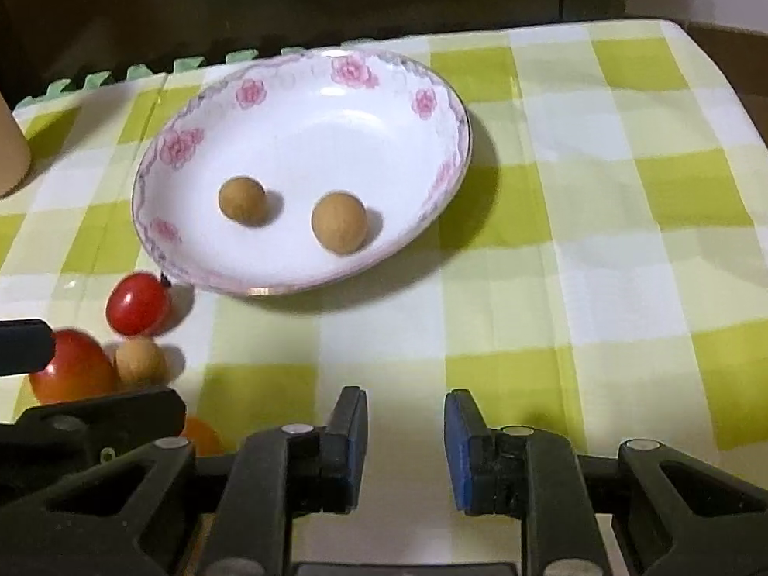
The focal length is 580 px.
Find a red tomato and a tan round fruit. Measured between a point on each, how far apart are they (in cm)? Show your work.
Red tomato: at (136, 309), depth ≈ 25.7 cm
Tan round fruit: at (339, 218), depth ≈ 26.3 cm
Gap in the image plane ≈ 10.8 cm
Depth gap = 26.3 - 25.7 = 0.6 cm
Distance = √(gap in the image plane² + depth gap²) = √(10.8² + 0.6²) = 10.8 cm
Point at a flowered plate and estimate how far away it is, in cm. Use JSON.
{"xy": [373, 127], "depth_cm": 33.0}
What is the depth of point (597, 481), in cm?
8.8
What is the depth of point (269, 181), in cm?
31.8
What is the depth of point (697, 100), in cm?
31.8
